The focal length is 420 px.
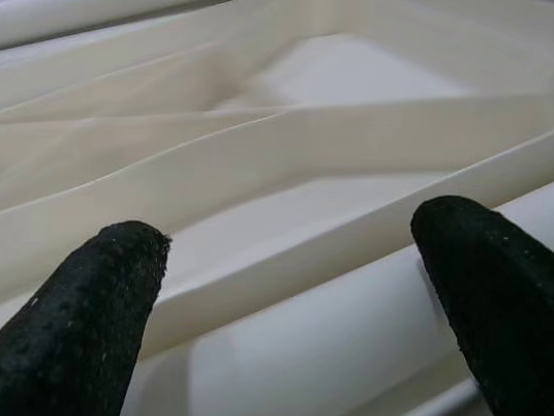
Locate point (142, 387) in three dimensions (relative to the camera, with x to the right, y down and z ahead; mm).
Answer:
(-30, 40, 95)

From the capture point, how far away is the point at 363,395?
9.7cm

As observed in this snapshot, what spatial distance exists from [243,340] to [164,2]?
0.908ft

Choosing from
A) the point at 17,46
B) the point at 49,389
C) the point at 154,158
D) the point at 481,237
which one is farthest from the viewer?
the point at 17,46

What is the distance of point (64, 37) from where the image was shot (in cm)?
28.2

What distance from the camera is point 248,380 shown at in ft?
0.319

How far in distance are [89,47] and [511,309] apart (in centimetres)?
28.8

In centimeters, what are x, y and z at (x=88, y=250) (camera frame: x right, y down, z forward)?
(-3.5, 0.8, 7.8)

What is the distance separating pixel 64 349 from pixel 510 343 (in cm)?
6.8

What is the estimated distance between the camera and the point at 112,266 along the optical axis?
0.245 ft

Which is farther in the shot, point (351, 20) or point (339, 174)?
point (351, 20)

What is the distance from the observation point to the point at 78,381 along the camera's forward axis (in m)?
0.061

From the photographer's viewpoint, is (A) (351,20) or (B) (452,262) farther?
(A) (351,20)

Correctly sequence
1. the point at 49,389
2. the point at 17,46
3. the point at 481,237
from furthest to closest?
the point at 17,46, the point at 481,237, the point at 49,389

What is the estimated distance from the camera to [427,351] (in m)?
0.099

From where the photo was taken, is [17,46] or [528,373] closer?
[528,373]

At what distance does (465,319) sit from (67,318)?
0.228 feet

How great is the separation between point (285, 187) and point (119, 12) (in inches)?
7.77

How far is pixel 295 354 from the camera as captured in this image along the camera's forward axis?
9.7 cm

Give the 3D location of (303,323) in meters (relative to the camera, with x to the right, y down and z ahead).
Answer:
(0.006, 0.027, 0.101)

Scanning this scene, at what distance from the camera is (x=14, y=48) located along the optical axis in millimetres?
273

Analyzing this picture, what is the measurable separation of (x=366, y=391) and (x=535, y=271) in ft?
0.159

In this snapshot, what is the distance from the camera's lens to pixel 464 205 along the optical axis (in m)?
0.089
